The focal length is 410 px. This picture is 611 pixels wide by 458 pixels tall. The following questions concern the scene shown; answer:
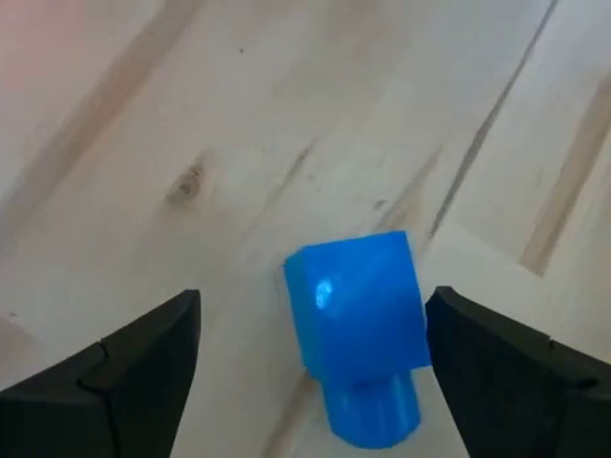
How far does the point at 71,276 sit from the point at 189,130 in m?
0.064

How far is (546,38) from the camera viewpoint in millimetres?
181

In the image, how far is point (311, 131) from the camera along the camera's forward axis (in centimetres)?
15.4

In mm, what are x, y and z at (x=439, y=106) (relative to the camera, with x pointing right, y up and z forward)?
(52, 48, 166)

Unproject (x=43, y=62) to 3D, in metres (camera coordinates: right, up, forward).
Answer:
(-0.093, 0.059, 0.139)

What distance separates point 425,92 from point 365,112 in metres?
0.027

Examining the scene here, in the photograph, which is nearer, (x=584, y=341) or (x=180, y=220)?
(x=180, y=220)

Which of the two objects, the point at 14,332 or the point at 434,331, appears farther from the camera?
the point at 14,332

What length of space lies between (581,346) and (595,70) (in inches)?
4.52

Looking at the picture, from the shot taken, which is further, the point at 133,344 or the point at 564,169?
the point at 564,169

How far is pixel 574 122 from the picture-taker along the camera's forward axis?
17.6 centimetres

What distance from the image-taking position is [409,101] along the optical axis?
164 mm

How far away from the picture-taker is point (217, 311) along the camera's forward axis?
13.6 centimetres

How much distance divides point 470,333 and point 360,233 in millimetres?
69

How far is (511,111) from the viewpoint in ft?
0.563

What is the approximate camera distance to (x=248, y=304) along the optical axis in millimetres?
138

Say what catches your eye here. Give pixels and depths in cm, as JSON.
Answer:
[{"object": "blue brick", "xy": [358, 332], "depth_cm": 11.0}]

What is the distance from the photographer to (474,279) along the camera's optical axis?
0.155 meters
